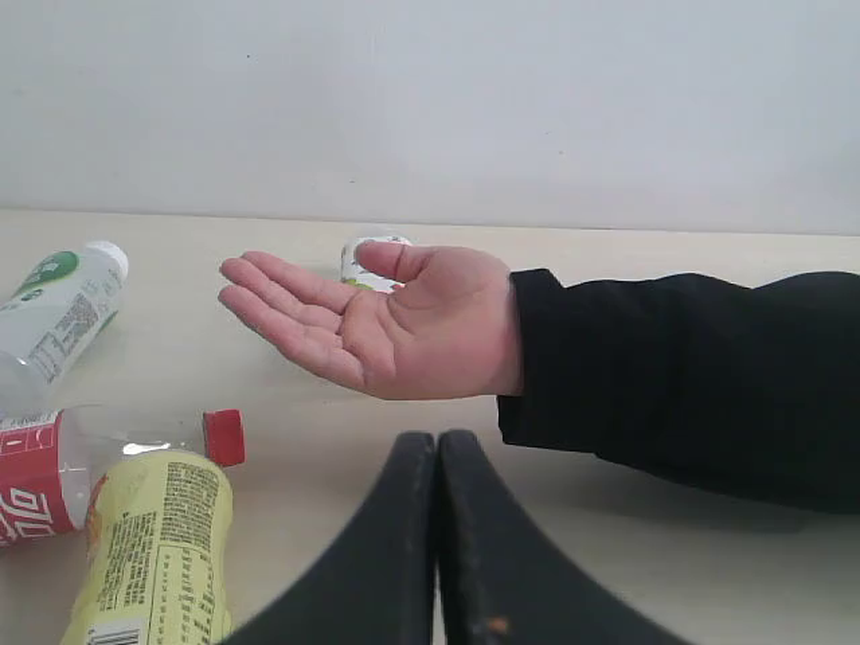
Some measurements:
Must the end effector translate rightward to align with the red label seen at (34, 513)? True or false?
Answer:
false
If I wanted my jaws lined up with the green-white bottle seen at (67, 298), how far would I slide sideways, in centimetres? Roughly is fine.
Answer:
Probably 23 cm left.
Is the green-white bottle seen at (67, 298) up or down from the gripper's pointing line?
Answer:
You'd move down.
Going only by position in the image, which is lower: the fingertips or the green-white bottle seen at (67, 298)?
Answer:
In the image, the fingertips appear lower than the green-white bottle seen at (67, 298).
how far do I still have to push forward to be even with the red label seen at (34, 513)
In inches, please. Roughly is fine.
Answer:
Roughly 6 in.
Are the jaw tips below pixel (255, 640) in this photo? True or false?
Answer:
False.
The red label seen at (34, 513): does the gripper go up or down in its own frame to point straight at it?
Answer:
Move down.
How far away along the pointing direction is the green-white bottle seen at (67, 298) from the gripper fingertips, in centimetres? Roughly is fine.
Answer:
It's 31 cm.
